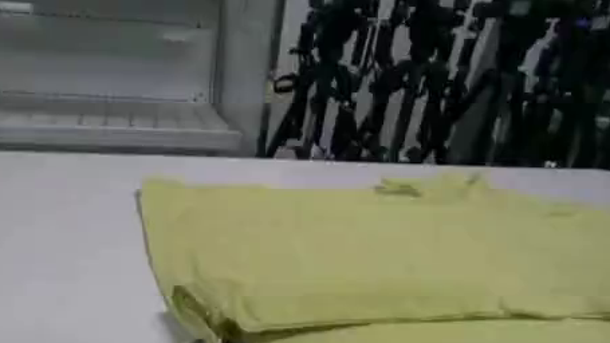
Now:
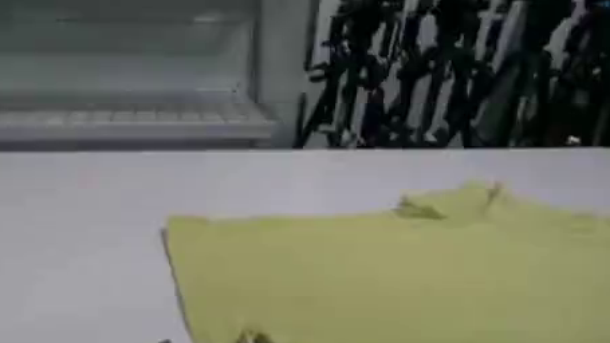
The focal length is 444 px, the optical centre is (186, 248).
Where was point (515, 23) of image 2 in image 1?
[488, 42]
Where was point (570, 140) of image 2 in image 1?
[547, 164]
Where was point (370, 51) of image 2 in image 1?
[341, 61]
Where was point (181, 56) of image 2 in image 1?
[138, 59]
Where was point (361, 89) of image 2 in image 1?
[331, 100]
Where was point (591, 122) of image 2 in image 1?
[566, 146]
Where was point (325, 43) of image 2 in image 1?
[293, 50]
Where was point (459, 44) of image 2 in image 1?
[433, 60]
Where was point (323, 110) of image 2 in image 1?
[291, 124]
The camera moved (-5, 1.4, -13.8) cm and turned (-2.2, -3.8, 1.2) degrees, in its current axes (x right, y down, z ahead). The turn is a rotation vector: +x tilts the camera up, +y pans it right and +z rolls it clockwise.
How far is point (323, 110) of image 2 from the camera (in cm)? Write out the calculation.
Same point in image 1: (291, 124)
Lens distortion: small
Without the rotation = (291, 124) rotated by (2.2, 3.8, -1.2) degrees = (321, 100)
Disparity in y = 100 − 110 = -10 px
Pixels from centre = 100 − 248 = -148 px
Depth = (focal length × move down − pixels from centre × move ahead) ÷ disparity = (444 × 1.4 − (-148) × (-13.8)) ÷ (-10) = (621.6 − 2042.4) ÷ (-10) = -1420.8 ÷ (-10) = 142.1 cm
